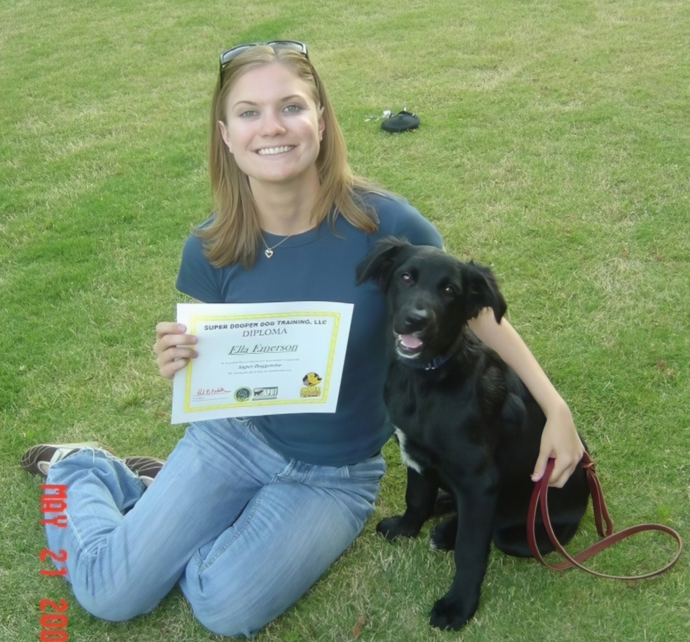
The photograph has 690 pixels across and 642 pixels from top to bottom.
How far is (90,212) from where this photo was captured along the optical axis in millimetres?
5227

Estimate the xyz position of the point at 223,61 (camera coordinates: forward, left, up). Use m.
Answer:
(2.32, 0.42, 0.89)

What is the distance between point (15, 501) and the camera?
2965 millimetres

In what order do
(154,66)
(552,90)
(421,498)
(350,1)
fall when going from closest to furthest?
(421,498), (552,90), (154,66), (350,1)

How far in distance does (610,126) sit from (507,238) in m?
2.09

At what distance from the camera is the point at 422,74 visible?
7.32 m

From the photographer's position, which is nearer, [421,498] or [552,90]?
[421,498]

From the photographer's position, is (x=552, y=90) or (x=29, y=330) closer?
(x=29, y=330)

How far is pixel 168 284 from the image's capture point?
171 inches

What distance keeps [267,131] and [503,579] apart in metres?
1.81

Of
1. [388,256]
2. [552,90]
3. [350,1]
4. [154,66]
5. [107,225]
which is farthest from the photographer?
[350,1]

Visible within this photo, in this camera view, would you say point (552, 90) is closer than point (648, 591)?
No

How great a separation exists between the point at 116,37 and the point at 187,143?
175 inches

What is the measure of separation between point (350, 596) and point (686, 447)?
64.1 inches

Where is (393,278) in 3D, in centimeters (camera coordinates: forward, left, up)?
(214, -15, 13)

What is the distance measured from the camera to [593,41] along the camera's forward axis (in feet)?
25.3

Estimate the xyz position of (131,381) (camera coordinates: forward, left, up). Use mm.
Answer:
(3614, 1142, -323)

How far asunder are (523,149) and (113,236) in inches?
131

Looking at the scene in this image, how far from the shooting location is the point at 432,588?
2503mm

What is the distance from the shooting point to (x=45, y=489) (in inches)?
111

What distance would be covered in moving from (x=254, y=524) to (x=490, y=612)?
0.89 metres

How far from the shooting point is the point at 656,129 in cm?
565

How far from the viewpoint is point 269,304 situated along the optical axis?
2201 millimetres
